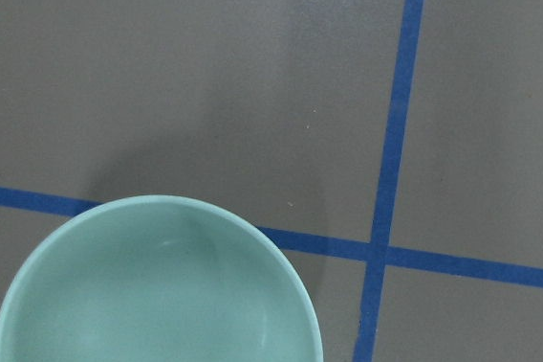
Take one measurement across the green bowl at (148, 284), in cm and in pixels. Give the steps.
True size ≈ 11.9 cm
Edges: (11, 284), (301, 284)
Apparent size = 301 - 11 = 290 px
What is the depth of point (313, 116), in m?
0.237
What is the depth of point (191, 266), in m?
0.226
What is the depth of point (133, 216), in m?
0.189
